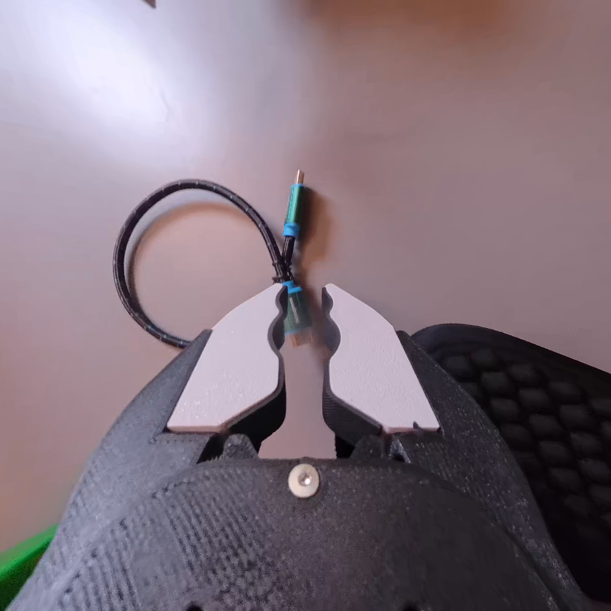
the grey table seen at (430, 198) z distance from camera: 17.0 centimeters
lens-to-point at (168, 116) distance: 19.3 centimeters
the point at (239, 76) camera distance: 18.5 centimeters
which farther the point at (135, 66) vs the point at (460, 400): the point at (135, 66)
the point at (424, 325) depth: 17.2 centimeters
